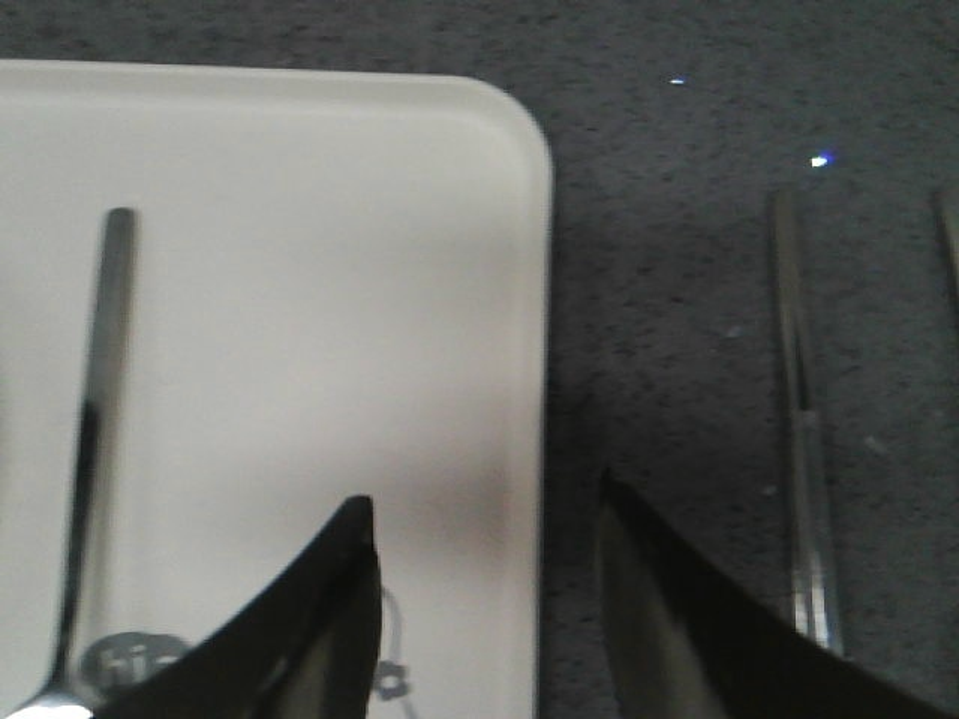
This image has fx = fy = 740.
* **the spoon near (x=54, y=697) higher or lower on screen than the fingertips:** lower
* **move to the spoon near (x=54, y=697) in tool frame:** left 12 centimeters, down 10 centimeters, forward 6 centimeters
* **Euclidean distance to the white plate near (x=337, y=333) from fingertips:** 13 centimeters
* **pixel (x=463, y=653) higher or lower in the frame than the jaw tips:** lower
